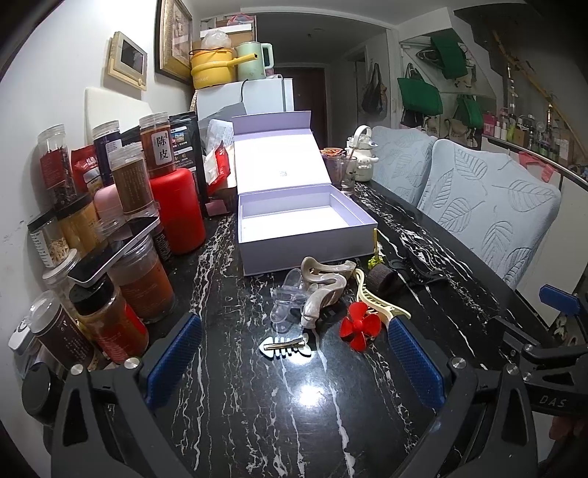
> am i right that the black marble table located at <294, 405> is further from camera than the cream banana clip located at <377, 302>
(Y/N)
N
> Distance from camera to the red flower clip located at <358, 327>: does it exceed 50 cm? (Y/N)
N
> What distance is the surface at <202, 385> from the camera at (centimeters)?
~18.9 cm
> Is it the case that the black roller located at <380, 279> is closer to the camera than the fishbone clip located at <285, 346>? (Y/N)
N
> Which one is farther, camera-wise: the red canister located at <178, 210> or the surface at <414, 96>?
the surface at <414, 96>
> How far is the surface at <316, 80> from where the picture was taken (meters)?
~3.079 m
